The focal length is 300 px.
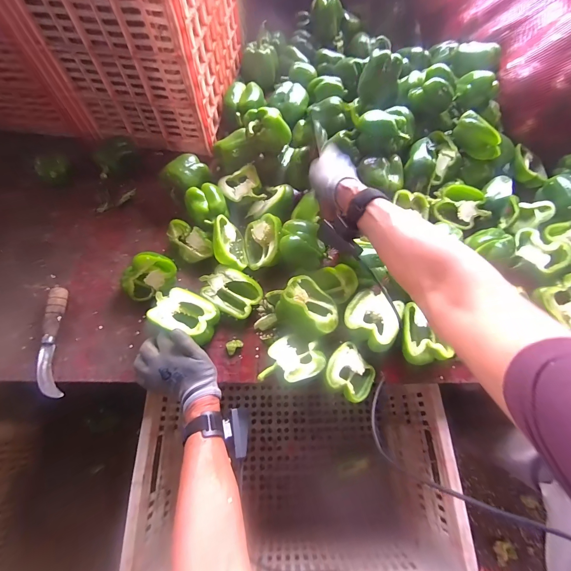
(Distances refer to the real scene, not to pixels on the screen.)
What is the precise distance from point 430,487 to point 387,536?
223 mm

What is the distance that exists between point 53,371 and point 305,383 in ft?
1.920

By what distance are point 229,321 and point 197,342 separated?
0.073 meters

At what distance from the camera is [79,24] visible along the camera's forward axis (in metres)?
0.502

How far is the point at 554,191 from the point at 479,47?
1.337 feet

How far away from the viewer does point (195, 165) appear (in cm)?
62.2

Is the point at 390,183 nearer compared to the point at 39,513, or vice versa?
the point at 390,183

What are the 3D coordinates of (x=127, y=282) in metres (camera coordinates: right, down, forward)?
(-0.285, -0.006, 0.535)

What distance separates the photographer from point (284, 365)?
464 mm

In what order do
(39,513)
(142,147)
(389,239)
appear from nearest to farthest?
(389,239)
(142,147)
(39,513)

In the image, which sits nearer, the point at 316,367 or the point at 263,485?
the point at 316,367

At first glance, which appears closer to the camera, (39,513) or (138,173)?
(138,173)

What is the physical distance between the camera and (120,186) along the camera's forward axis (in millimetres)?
668

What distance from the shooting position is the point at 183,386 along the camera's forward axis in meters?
0.459

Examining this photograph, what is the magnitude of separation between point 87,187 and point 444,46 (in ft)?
3.283

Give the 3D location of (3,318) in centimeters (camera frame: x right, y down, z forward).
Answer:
(-55.3, 6.4, 57.9)

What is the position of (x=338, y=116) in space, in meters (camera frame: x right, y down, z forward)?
(0.129, -0.411, 0.719)

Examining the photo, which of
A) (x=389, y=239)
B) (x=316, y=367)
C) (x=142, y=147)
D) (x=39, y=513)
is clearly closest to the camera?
(x=389, y=239)

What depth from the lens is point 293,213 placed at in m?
0.612

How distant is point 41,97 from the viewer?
67.3 cm

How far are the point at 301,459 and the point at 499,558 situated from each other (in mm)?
530

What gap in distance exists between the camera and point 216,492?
347 millimetres

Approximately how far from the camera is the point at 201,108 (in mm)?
605
